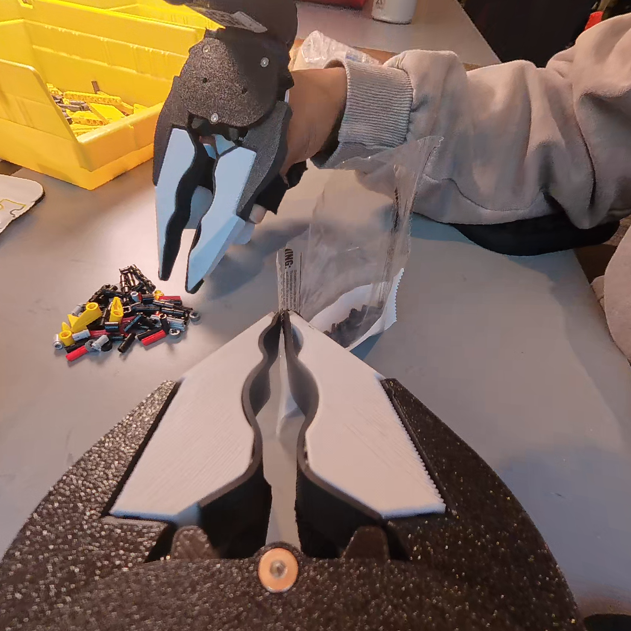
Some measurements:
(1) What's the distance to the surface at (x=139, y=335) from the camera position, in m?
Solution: 0.23 m
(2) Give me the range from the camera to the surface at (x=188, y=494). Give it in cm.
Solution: 6 cm
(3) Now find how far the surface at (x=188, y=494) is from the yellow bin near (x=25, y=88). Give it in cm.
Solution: 38 cm
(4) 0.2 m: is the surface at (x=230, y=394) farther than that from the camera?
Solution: No
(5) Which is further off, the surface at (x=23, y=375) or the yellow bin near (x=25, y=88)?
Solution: The yellow bin near (x=25, y=88)
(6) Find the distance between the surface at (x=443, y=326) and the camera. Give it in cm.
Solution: 28 cm
